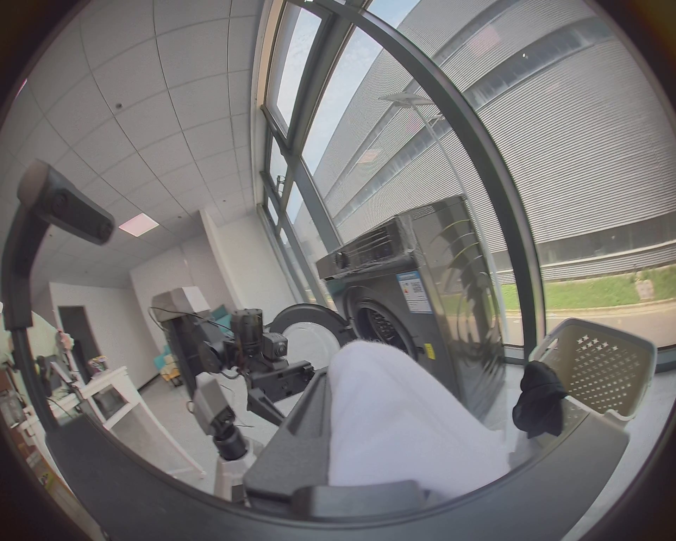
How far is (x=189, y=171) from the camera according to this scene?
2042 millimetres

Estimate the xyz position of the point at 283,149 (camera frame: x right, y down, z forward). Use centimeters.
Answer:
(-60.1, -133.0, 172.7)

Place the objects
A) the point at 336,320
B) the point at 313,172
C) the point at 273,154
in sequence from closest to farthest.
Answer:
the point at 336,320
the point at 313,172
the point at 273,154

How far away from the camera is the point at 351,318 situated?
0.812m

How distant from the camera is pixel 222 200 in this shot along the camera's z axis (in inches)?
126.39

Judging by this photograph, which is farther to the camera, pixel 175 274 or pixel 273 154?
pixel 175 274

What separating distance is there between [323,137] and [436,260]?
1.484 meters

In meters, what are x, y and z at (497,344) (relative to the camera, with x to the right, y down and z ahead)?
(0.634, 0.291, 0.557)

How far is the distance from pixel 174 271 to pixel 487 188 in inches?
215.84

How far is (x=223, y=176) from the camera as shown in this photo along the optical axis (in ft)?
8.600

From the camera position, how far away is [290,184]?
2.383 metres

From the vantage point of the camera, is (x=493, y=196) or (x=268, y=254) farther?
(x=268, y=254)

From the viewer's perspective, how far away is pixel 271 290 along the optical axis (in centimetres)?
438.3

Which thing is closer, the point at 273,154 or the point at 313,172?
the point at 313,172

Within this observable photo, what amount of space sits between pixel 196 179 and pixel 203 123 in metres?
1.068

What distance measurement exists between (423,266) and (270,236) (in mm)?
4500

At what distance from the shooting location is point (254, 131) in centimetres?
203.6

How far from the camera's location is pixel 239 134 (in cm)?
196.7

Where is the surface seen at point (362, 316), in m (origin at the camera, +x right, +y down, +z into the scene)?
(0.105, 0.198, 0.784)

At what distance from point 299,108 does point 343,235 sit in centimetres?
122.3

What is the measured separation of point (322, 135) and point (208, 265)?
4171mm

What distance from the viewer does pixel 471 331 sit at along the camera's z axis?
1.545 feet

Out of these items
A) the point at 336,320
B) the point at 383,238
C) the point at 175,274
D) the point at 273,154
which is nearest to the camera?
the point at 383,238
